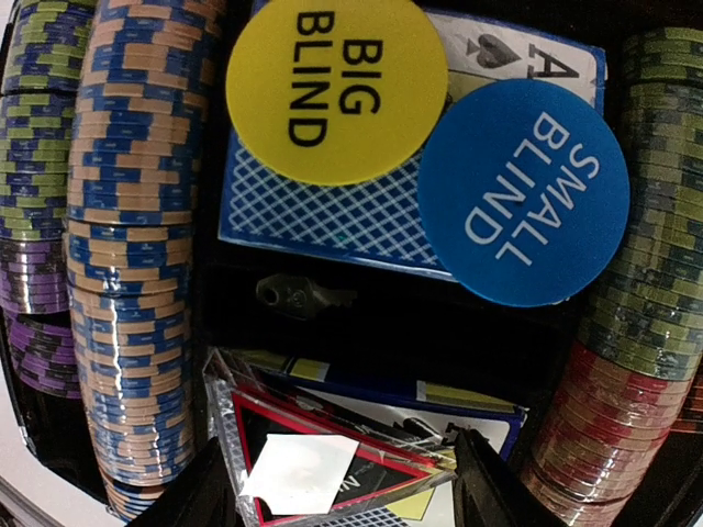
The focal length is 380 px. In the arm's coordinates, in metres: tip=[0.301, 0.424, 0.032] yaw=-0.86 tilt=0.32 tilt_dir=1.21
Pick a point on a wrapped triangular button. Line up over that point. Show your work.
Wrapped triangular button: at (328, 456)
Where the gripper would land: (341, 456)
Gap right in the image ≈ -0.002 m
Gap up in the image ≈ 0.005 m
Image right, in the arm's axes = (cos(yaw), sin(yaw)) = (cos(-0.86), sin(-0.86)) = (0.652, -0.758)
Image up, in the arm's axes = (-sin(yaw), cos(yaw)) = (0.758, 0.652)
Move = gap right * image right + gap up * image up = -0.002 * (0.652, -0.758) + 0.005 * (0.758, 0.652) = (0.002, 0.005) m
New position = tip + move = (0.301, 0.424) + (0.002, 0.005) = (0.303, 0.429) m
Distance to move = sqrt(0.002^2 + 0.005^2) = 0.005 m
Lined up before moving (within 0.02 m)? 0.005 < 0.02, so yes
